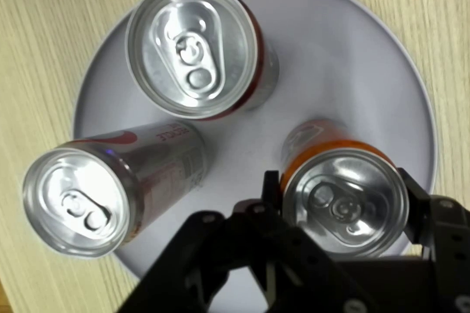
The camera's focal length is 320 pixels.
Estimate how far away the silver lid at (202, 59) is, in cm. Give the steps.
Physical size ≈ 5.3 cm
Edges: (128, 59), (257, 59)
Size in pixels = 257 - 128 = 129 px
Depth = focal length × physical size / size in pixels = 320 × 5.3 / 129 = 13.1 cm
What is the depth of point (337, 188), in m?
0.140
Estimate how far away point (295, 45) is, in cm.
22.2
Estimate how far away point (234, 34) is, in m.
0.125
